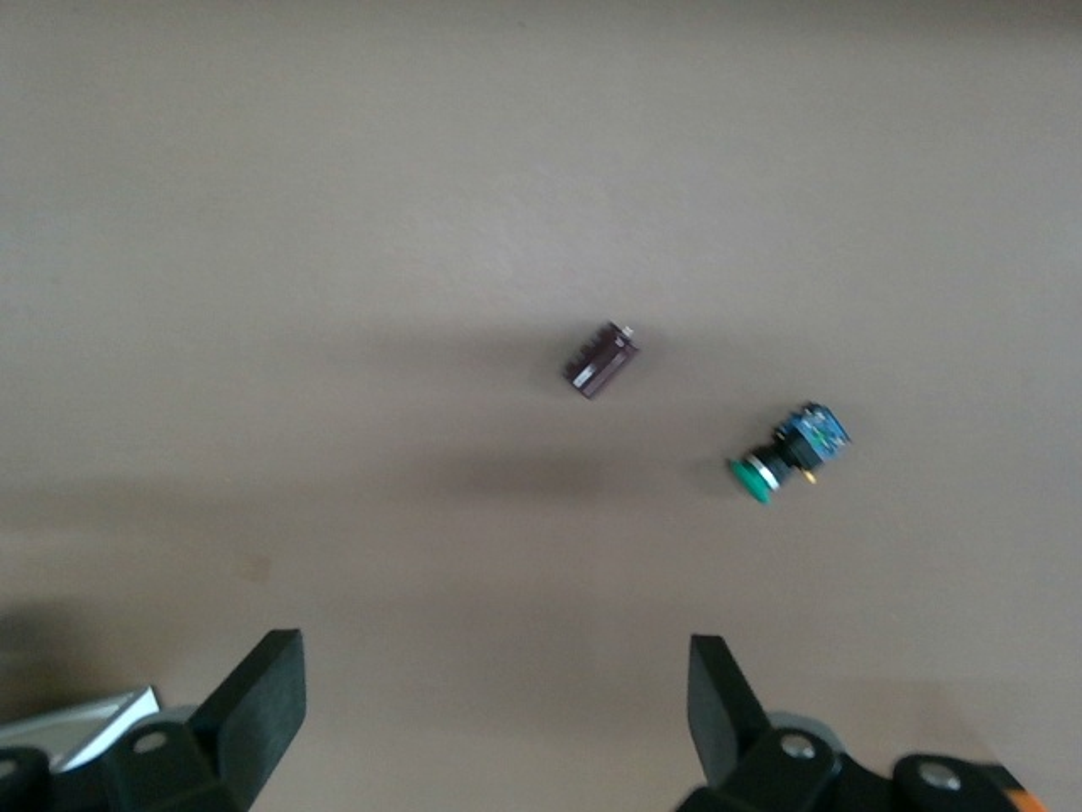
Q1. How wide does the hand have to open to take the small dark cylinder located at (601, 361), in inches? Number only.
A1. 1.2

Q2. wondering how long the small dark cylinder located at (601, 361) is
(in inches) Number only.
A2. 2.2

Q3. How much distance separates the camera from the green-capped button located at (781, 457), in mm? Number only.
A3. 468

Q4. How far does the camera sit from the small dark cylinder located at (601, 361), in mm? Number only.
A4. 456

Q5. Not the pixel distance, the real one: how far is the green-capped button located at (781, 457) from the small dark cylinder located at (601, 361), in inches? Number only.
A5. 5.8

